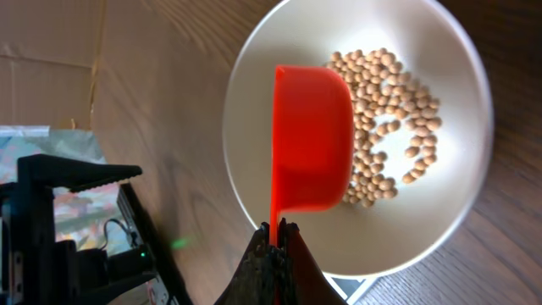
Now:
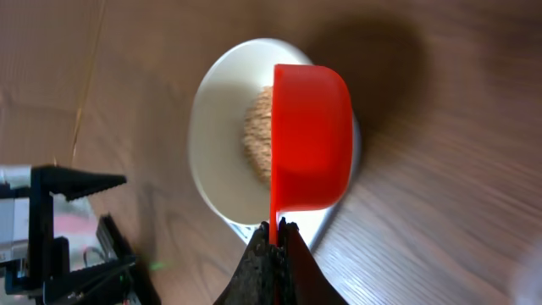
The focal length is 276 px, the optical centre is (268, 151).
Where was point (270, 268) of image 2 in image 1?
on the gripper
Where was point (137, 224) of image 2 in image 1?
[158, 197]
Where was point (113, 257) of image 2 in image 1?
[135, 230]
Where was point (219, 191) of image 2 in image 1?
[261, 196]
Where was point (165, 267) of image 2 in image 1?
[188, 248]
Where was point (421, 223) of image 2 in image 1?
out of view
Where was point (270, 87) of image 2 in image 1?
[339, 55]
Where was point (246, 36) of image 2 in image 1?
out of view
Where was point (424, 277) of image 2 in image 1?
out of view
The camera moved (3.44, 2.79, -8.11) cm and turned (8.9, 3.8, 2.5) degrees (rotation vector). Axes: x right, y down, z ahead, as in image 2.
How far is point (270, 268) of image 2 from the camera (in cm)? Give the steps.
In image 1: it moves with the camera, so can't triangulate
Estimated depth: about 7.2 cm
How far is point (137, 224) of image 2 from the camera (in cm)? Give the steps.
In image 1: (158, 197)
Lens distortion: small
With the camera's turn undone = (158, 197) rotated by (-8.9, -3.8, -2.5) degrees = (134, 250)
Parallax in y = 250 - 224 = 26 px
Pixels from centre = 250 - 151 = 99 px
Depth = (focal length * move down - pixels from centre * move ahead) / parallax = (276 * 2.79 - 99 * (-8.11)) / 26 = (770.04 - (-802.89)) / 26 = 1572.93 / 26 = 60.5 cm
